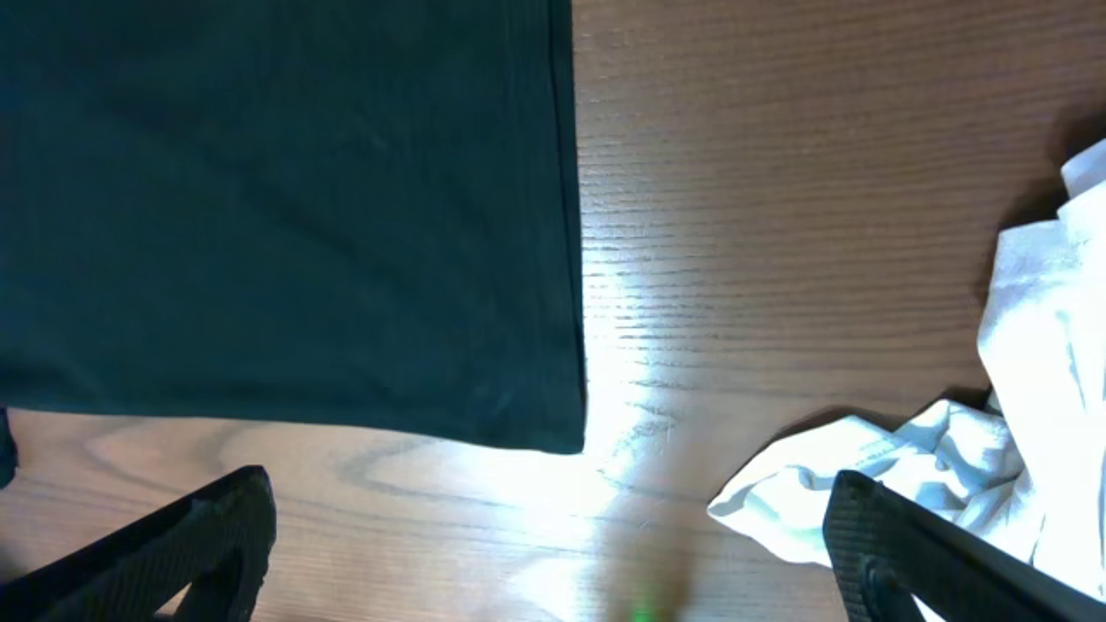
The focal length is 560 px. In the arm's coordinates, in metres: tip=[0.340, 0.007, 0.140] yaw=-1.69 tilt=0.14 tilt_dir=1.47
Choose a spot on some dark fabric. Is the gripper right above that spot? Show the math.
Dark fabric: pixel (289, 201)
Going straight down, the gripper lands at: (603, 239)
Gap right in the image ≈ -0.141 m
Gap up in the image ≈ 0.010 m
Image right, in the arm's axes = (cos(yaw), sin(yaw)) = (cos(-1.69), sin(-1.69)) = (-0.119, -0.993)
Image up, in the arm's axes = (-sin(yaw), cos(yaw)) = (0.993, -0.119)
Move = gap right × image right + gap up × image up = -0.141 × (-0.119, -0.993) + 0.010 × (0.993, -0.119) = (0.027, 0.139) m
Target = tip + move = (0.340, 0.007) + (0.027, 0.139) = (0.367, 0.146) m
Length of the move = √(0.027² + 0.139²) = 0.142 m
Lined up (within 0.02 m)? 0.142 ≥ 0.02, so no
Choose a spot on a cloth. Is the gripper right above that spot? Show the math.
Cloth: pixel (999, 472)
Going straight down, the gripper lands at: (603, 239)
Gap right in the image ≈ 0.167 m
Gap up in the image ≈ -0.085 m
Image right, in the arm's axes = (cos(yaw), sin(yaw)) = (cos(-1.69), sin(-1.69)) = (-0.119, -0.993)
Image up, in the arm's axes = (-sin(yaw), cos(yaw)) = (0.993, -0.119)
Move = gap right × image right + gap up × image up = 0.167 × (-0.119, -0.993) + (-0.085) × (0.993, -0.119) = (-0.104, -0.156) m
Target = tip + move = (0.340, 0.007) + (-0.104, -0.156) = (0.236, -0.149) m
Length of the move = √((-0.104)² + (-0.156)²) = 0.187 m
Lined up (within 0.02 m)? 0.187 ≥ 0.02, so no
